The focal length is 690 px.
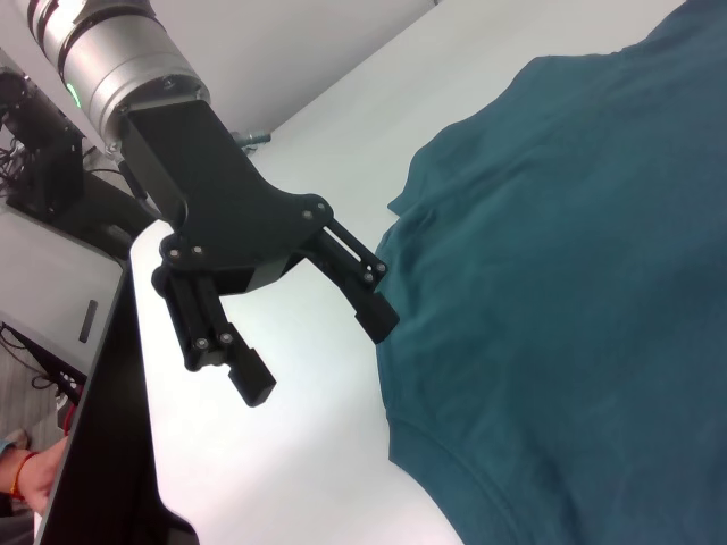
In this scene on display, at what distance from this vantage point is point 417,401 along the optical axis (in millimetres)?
398

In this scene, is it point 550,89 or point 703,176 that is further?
point 550,89

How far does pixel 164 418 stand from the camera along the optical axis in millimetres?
519

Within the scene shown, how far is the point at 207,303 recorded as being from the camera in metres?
0.26

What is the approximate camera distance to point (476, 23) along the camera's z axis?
0.68 meters

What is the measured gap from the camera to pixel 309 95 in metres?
0.80

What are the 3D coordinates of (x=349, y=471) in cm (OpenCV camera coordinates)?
(-1.2, 11.1, 39.1)

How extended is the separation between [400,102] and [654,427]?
0.43 m

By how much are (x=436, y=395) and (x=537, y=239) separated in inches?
4.68

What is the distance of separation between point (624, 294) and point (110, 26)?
0.935 ft

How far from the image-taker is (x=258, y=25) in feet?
2.42

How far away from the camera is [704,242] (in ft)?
1.21

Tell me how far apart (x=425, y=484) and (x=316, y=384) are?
4.68 inches

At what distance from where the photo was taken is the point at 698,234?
0.37m

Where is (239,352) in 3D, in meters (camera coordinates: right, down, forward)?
(-0.049, 0.029, 0.260)

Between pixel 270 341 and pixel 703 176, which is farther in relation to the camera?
pixel 270 341

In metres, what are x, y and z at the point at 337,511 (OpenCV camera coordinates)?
(-0.017, 0.129, 0.378)

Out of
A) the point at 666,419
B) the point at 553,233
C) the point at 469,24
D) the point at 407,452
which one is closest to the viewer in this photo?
the point at 666,419

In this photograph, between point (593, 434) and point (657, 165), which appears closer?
point (593, 434)

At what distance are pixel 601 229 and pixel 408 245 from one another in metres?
0.14

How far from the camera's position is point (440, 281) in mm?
452

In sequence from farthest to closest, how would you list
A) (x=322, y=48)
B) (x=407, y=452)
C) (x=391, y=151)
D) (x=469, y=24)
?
(x=322, y=48), (x=469, y=24), (x=391, y=151), (x=407, y=452)

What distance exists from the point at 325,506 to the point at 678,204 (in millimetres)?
261
